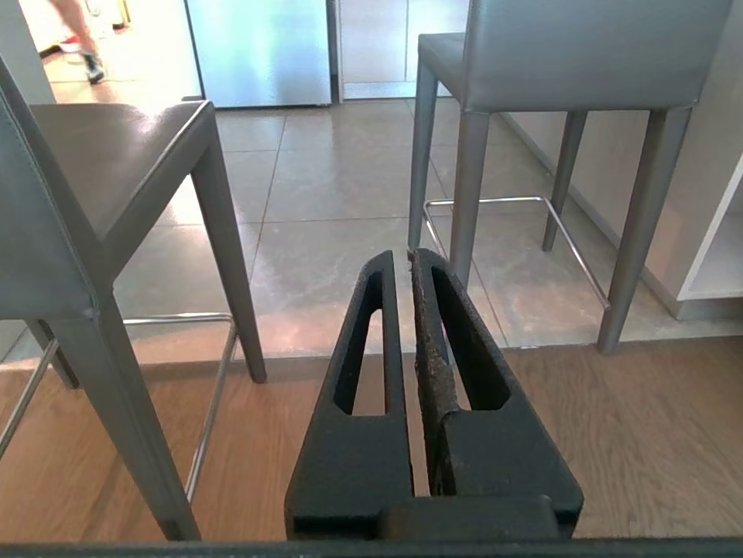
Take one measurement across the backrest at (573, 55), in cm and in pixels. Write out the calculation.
Actual size ≈ 36.3 cm
Endpoints: (463, 55), (713, 55)
Size in pixels = 713 - 463 = 250 px
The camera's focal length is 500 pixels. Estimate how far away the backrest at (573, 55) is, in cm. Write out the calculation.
Distance = focal length × actual size / size in pixels = 500 × 36.3 / 250 = 72.6 cm
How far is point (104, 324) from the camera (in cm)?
39.4
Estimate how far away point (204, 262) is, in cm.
137.8
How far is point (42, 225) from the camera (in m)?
0.332
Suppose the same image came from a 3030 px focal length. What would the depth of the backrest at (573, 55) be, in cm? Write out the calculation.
Distance = focal length × actual size / size in pixels = 3030 × 36.3 / 250 = 440.0 cm
